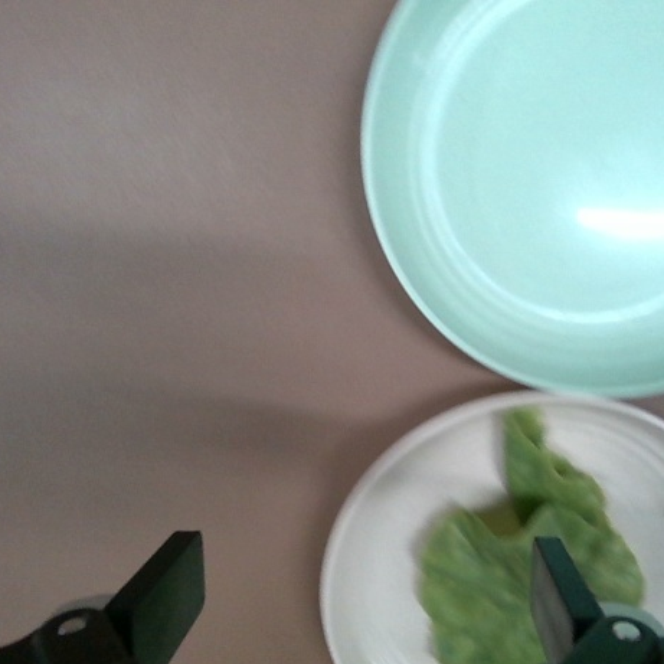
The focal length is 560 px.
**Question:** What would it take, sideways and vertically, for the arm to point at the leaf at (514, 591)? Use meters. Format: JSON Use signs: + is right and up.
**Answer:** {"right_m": 0.06, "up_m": -0.06}

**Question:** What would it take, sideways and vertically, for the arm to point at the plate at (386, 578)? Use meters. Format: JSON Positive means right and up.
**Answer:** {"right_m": 0.00, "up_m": -0.05}

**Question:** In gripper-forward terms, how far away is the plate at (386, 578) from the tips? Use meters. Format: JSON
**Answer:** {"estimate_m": 0.10}

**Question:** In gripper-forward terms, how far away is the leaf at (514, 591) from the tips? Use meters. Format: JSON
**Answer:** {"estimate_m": 0.09}

